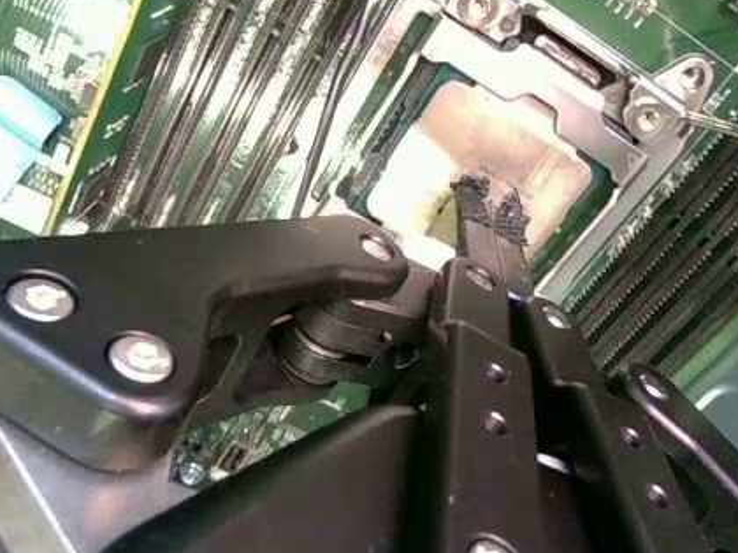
- Which is closest to the camera between the spot at x=347, y=376 and the spot at x=361, y=151?
= spot at x=347, y=376
- Looking at this photo, what's the depth of the spot at x=195, y=4 in inches? Just the number.
= 6.0
- please estimate depth for the spot at x=260, y=330
(in inches) Just the number.
= 3.9
- How far back from the lens is the spot at x=589, y=318 in inches? Just the number.
= 7.4
- Compute the depth of the spot at x=389, y=192 in camera coordinates. (in inches) Just the number.
= 6.6
- how far apart the spot at x=589, y=318 and the spot at x=361, y=151
(in inches) Just the number.
= 3.0
